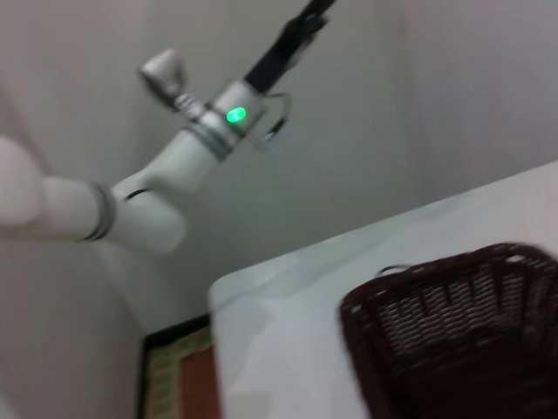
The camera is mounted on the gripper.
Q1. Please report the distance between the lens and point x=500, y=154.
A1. 90.9 centimetres.

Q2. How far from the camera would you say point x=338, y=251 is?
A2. 71.5 centimetres.

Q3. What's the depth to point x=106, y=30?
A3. 92.8 centimetres.

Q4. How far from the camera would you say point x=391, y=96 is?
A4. 103.0 centimetres.

